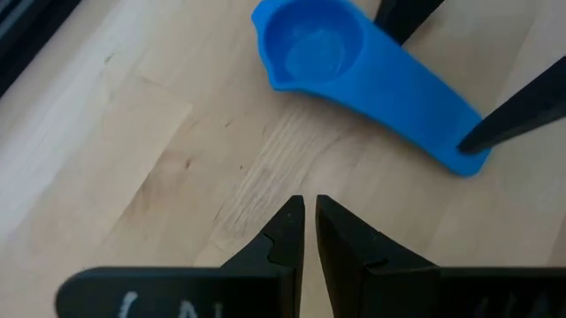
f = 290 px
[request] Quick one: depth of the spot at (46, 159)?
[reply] Looks like 0.156m.
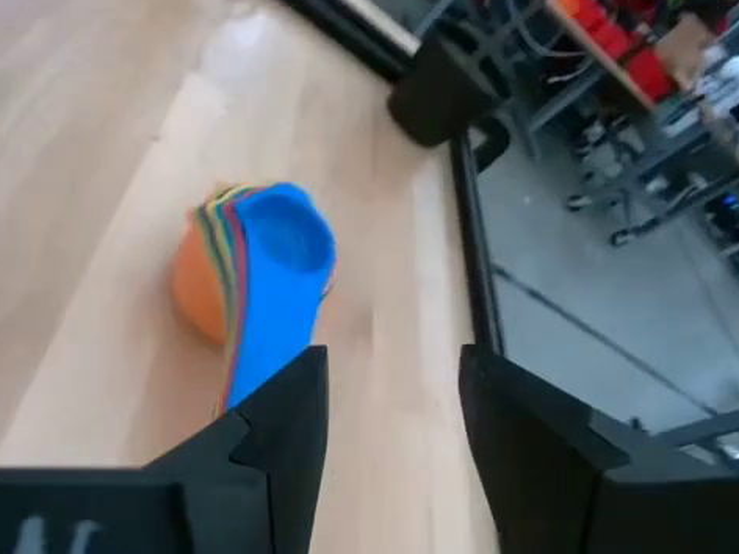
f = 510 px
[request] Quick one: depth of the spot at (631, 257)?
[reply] Looks like 3.897m.
